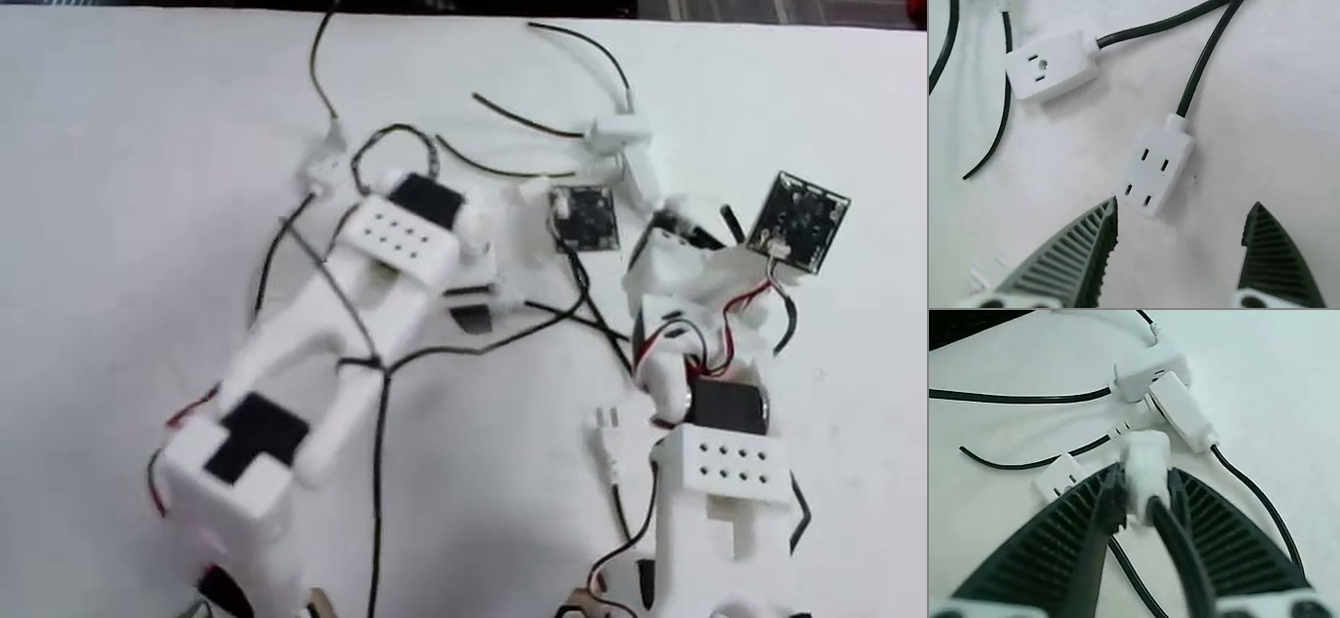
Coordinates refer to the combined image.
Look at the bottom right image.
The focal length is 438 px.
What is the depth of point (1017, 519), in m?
0.29
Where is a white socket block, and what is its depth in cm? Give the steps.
Location: (1058, 474)
Edge pixels: (1039, 491), (1078, 463)
Span in pixels = √((1078 − 1039)² + (491 − 463)²) = 48 px
Actual span ≈ 2.9 cm
Distance = focal length × actual span ÷ span in pixels = 438 × 2.9 ÷ 48 = 26.5 cm
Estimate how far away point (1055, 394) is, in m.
0.35
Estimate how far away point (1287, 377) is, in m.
0.30
